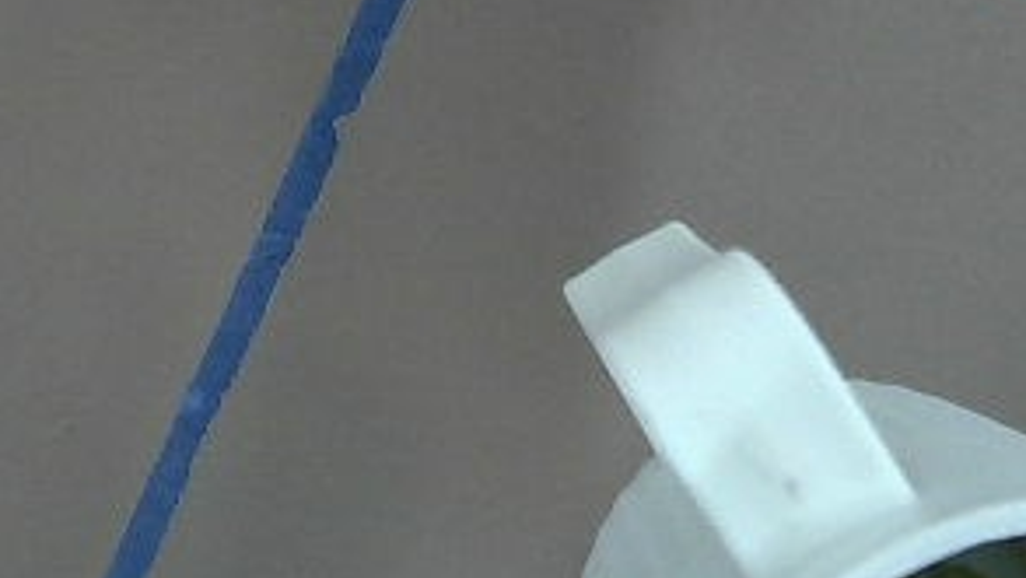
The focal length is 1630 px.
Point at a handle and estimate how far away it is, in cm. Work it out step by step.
Location: (733, 394)
Edge pixels: (652, 447), (818, 342)
Span in pixels = √((818 − 652)² + (447 − 342)²) = 196 px
Real span ≈ 2.2 cm
Distance = focal length × real span / span in pixels = 1630 × 2.2 / 196 = 18.3 cm
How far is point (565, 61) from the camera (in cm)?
40.0
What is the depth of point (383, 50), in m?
0.397
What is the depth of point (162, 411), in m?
0.416
